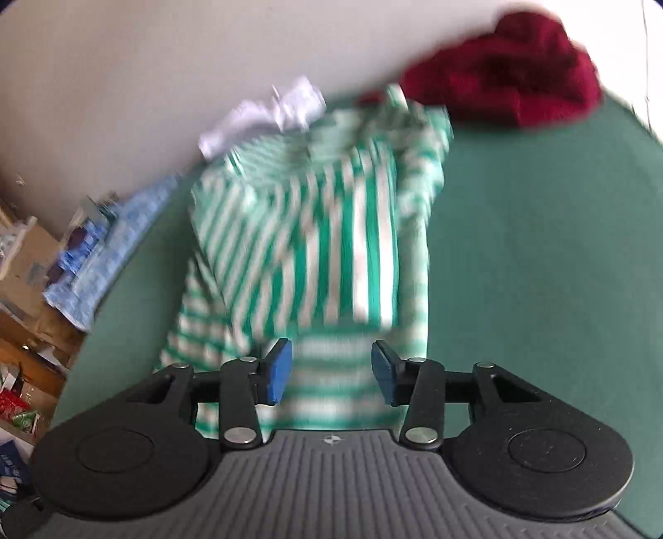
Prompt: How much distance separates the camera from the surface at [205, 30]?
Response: Around 44.6 cm.

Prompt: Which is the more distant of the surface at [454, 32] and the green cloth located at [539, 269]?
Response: The surface at [454, 32] is further away.

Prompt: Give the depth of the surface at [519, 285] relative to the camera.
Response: I'd say 17.9 cm.

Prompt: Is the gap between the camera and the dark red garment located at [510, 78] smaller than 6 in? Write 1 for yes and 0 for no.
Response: 0

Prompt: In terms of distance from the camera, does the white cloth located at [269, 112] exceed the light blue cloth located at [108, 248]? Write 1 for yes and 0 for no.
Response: 0

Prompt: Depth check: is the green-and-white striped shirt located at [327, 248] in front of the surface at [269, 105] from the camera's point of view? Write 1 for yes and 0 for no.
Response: 1

